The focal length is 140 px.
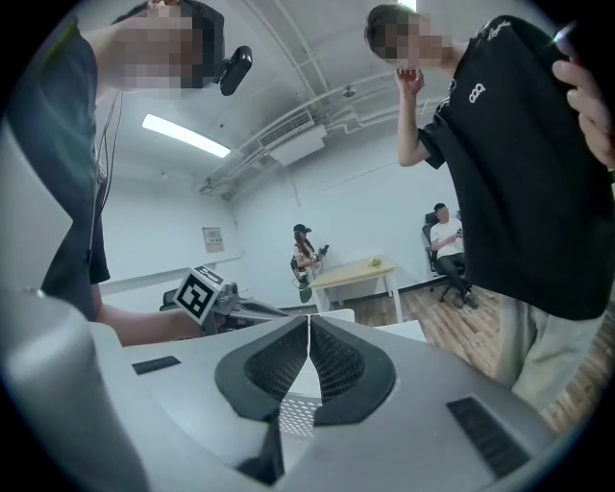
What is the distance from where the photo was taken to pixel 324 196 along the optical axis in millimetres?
2506

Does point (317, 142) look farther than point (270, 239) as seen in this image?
No

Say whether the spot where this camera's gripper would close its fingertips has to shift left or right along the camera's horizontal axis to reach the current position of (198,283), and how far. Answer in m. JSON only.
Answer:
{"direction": "left", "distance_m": 0.166}

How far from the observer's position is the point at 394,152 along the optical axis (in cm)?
199.1

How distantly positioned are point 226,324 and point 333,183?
2.600m

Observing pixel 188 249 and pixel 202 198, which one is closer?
pixel 188 249

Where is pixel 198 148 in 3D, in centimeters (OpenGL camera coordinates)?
(-184.8, 163.3, -183.8)

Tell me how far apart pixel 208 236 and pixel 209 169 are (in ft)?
4.345

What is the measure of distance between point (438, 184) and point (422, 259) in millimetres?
1245

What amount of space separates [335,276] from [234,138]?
278.3cm

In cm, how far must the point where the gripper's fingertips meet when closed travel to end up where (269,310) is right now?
20.4

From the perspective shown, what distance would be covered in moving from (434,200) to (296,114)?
8.110 ft

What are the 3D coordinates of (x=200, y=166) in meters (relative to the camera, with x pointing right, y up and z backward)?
(-2.102, 1.535, -2.256)

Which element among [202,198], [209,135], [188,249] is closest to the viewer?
[209,135]

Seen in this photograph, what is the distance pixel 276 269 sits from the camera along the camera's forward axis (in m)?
2.961

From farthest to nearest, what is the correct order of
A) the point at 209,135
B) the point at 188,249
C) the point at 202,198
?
the point at 202,198 > the point at 188,249 > the point at 209,135

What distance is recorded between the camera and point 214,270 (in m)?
2.594

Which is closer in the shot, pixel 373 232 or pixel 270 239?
pixel 373 232

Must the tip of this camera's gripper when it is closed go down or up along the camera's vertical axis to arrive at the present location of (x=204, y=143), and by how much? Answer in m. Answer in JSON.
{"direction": "up", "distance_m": 1.366}

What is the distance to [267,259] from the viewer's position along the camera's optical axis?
302.7 centimetres

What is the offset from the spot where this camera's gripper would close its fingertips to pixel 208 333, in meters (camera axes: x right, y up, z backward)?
(-0.155, -0.090, -0.081)

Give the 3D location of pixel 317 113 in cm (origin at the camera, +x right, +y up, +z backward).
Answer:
(14.4, 207.5, -183.7)

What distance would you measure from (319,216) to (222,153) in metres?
1.851

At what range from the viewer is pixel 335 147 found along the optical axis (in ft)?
7.715

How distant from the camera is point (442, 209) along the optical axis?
150.4cm

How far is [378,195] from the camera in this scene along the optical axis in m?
2.173

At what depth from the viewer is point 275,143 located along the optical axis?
77.07 inches
